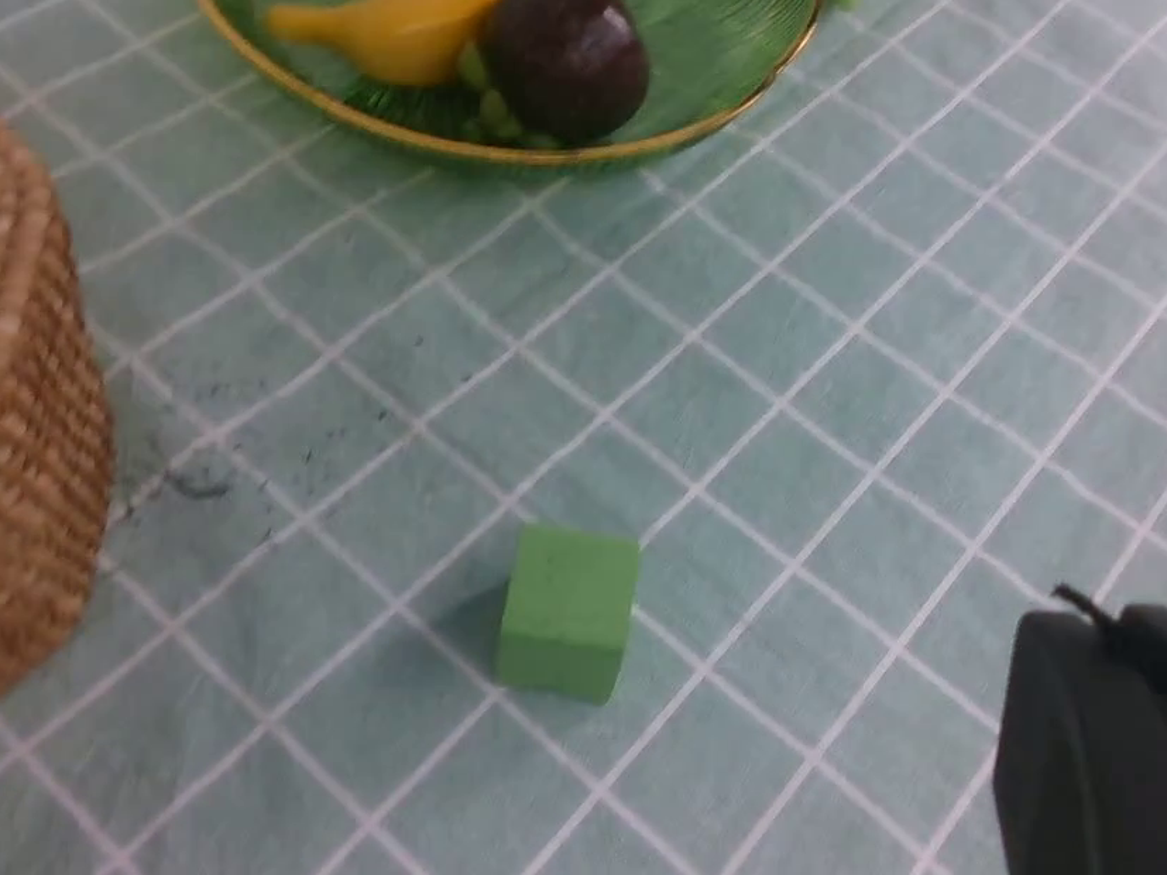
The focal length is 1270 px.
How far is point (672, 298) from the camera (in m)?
0.484
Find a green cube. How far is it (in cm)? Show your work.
Pixel: (567, 631)
Edge pixels: (552, 693), (580, 530)
Size in pixels = sqrt((580 - 552)^2 + (693 - 530)^2) = 165 px
Actual size ≈ 4.8 cm
Distance = focal length * actual size / size in pixels = 1270 * 4.8 / 165 = 36.9 cm
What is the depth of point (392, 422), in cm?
42.7
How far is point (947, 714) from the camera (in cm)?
39.2
